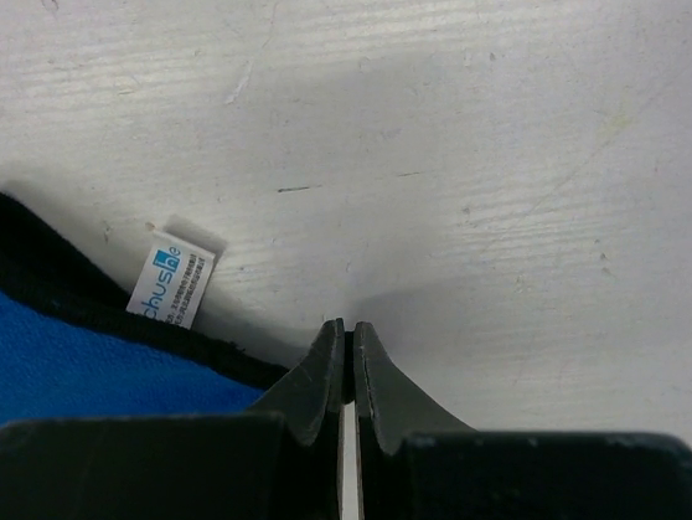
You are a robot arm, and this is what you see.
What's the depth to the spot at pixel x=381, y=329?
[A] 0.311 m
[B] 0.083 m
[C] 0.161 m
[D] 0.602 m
C
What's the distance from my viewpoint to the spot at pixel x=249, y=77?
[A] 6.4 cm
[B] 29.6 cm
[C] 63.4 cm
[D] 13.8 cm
D
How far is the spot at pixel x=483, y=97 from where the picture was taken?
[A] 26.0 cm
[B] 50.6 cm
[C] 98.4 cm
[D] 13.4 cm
D
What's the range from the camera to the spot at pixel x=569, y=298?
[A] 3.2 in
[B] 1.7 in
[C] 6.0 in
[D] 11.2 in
C
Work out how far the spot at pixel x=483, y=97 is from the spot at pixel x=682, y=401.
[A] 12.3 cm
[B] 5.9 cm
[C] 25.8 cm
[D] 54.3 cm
A
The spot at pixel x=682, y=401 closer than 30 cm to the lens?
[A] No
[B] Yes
B
